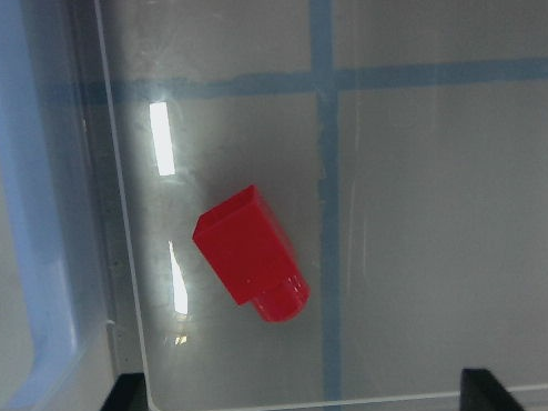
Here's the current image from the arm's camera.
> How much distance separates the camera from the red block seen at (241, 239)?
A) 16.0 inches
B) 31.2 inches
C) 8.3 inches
C)
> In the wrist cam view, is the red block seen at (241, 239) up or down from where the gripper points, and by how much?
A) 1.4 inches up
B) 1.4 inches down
A)
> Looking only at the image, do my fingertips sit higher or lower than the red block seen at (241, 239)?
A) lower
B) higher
A)
